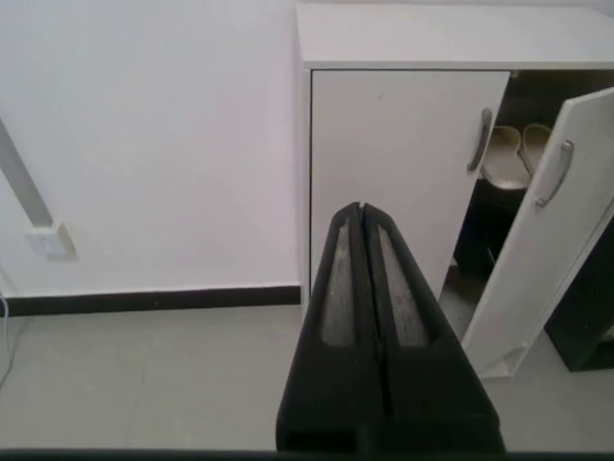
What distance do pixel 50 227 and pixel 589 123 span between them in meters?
1.181

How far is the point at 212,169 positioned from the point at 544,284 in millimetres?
788

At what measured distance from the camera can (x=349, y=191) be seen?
2.226ft

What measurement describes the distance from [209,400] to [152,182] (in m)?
0.587

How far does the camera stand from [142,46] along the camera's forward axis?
834 mm

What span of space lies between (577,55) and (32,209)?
3.867ft

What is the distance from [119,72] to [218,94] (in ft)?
0.646

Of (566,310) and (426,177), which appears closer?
(426,177)

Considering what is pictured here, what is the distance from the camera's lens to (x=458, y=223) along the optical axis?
753 mm

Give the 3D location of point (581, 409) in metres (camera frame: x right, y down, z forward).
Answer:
(0.749, 0.488, 1.087)

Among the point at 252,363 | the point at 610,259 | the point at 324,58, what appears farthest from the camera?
the point at 252,363

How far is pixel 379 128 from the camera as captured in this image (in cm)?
61.2

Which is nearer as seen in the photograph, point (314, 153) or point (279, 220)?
point (314, 153)

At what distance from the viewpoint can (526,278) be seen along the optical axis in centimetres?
79.5

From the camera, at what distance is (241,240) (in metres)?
1.160

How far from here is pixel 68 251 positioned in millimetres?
1145

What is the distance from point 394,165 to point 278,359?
0.750 metres

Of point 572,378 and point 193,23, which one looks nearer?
point 193,23

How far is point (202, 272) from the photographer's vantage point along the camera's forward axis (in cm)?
123.7

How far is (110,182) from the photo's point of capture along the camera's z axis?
1026mm

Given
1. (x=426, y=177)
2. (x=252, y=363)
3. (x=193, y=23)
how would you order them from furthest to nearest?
1. (x=252, y=363)
2. (x=193, y=23)
3. (x=426, y=177)

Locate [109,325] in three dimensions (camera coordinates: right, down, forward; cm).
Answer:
(-59.4, 28.6, 127.4)

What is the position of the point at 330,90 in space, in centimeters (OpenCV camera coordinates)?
(3.2, -19.0, 56.5)
